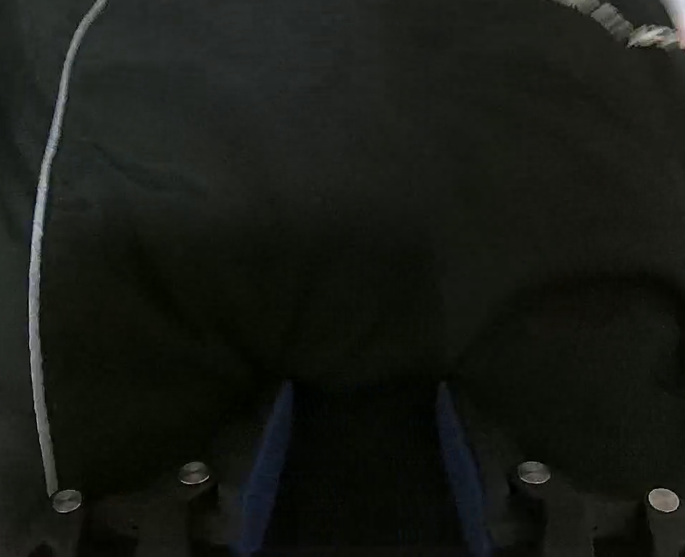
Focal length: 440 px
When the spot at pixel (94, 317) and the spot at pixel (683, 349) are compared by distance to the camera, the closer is the spot at pixel (94, 317).
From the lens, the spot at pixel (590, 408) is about 5.1 in away.
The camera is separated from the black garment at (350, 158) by 5.0 in.
